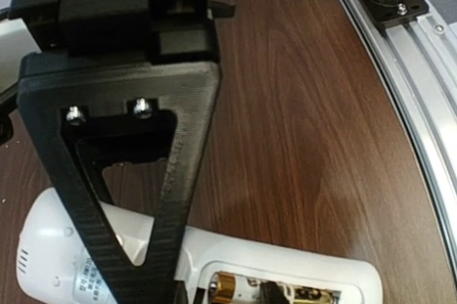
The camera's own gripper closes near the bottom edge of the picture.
Should the hand be moved left or right to match up with the metal rail at (x=445, y=106)? Right, that's it.
How far is the metal rail at (x=445, y=106) beyond where the jaws currently end, along the gripper axis? It's 173 millimetres.
Which way and how far, horizontally and vertically, to line the fingers up with the remote control at (x=191, y=242)? Shift 10 millimetres left and 9 millimetres up.
What forward distance along the tool axis separates the fingertips from the remote control at (x=191, y=242)? Around 15 millimetres forward.
